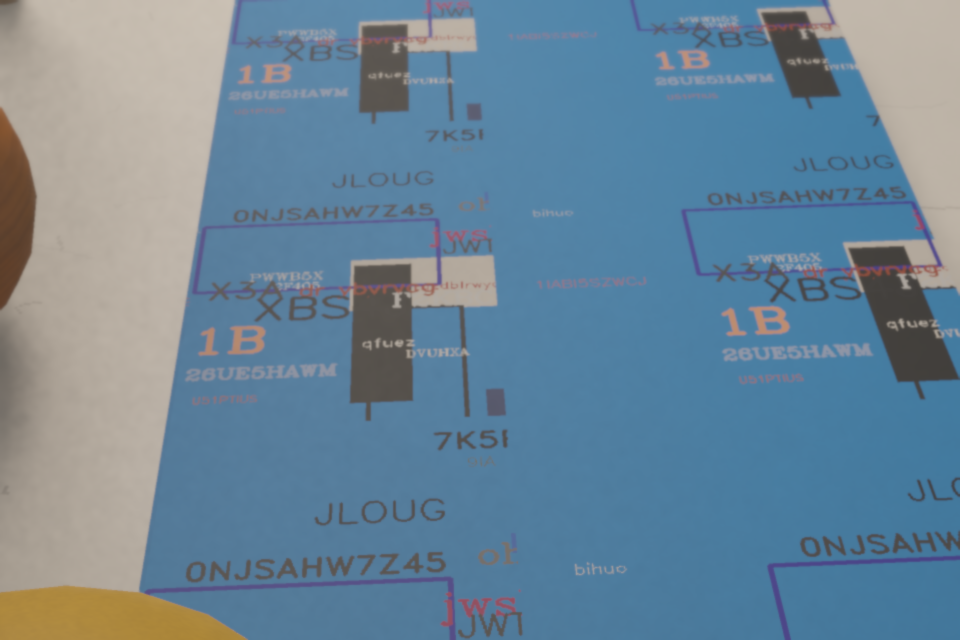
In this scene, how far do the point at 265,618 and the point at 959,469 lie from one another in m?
0.110

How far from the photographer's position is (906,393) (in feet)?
0.881

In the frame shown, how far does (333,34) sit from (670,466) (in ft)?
0.509

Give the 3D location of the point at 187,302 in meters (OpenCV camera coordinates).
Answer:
(-0.053, -0.003, 0.292)

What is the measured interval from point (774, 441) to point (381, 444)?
63 mm

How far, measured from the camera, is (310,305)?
28.9 centimetres

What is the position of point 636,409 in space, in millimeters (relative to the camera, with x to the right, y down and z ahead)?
(26, 15, 266)

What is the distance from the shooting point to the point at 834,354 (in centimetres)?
27.7

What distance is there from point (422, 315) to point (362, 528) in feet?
0.172

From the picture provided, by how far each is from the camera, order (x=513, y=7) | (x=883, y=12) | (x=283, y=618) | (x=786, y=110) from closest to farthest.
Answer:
(x=283, y=618) → (x=786, y=110) → (x=513, y=7) → (x=883, y=12)

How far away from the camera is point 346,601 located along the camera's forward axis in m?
0.235

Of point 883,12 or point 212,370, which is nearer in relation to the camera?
point 212,370

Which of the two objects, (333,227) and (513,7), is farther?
(513,7)

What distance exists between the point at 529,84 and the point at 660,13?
4.4 centimetres

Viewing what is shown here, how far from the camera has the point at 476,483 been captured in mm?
253

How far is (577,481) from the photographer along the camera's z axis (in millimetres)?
253

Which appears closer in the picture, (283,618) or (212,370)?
(283,618)

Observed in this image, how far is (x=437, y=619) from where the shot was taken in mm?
232

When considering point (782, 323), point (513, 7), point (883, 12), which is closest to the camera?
point (782, 323)

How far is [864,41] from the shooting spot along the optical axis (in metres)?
0.391

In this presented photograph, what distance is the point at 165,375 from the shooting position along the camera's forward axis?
0.977 ft

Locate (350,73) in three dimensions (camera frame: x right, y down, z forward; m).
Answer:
(-0.028, -0.054, 0.353)

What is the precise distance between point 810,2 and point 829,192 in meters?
0.078
